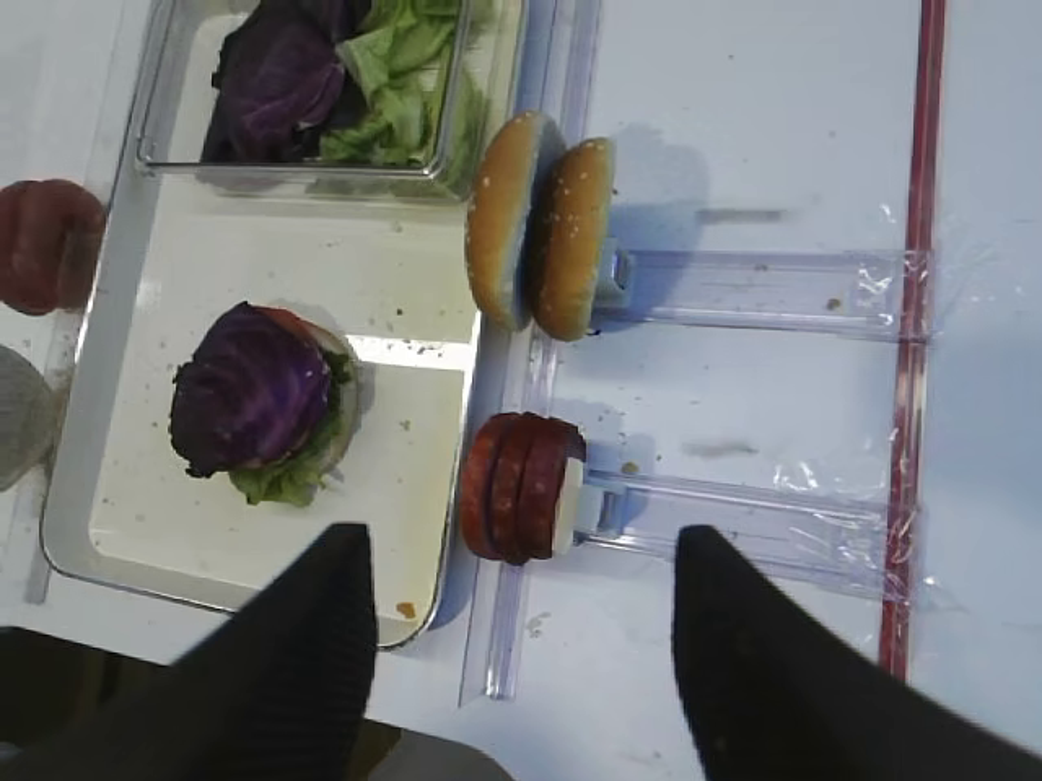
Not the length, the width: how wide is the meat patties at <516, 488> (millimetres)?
about 49mm
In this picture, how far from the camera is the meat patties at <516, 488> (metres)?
about 0.329m
